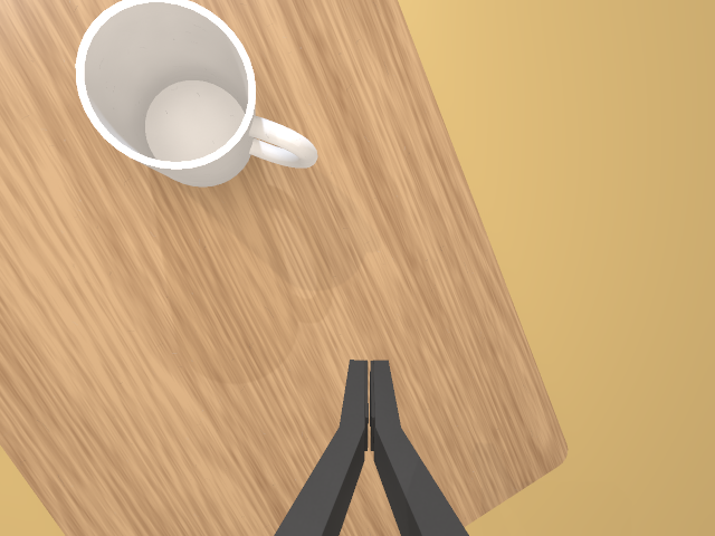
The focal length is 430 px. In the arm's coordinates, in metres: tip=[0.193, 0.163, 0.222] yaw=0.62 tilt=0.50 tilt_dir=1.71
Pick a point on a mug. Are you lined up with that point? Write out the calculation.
Mug: at (179, 93)
Going straight down, the gripper lands at: (302, 287)
Error right in the image ≈ -0.076 m
Error up in the image ≈ 0.127 m
Image right, in the arm's axes = (cos(yaw), sin(yaw)) = (cos(0.62), sin(0.62)) = (0.814, 0.581)
Image up, in the arm's axes = (-sin(yaw), cos(yaw)) = (-0.581, 0.814)
Move = error right * image right + error up * image up = -0.076 * (0.814, 0.581) + 0.127 * (-0.581, 0.814) = (-0.136, 0.059) m
Goal = tip + move = (0.193, 0.163) + (-0.136, 0.059) = (0.057, 0.222) m
Length of the move = sqrt((-0.136)^2 + 0.059^2) = 0.148 m
Lined up (within 0.02 m)? 0.148 >= 0.02, so no
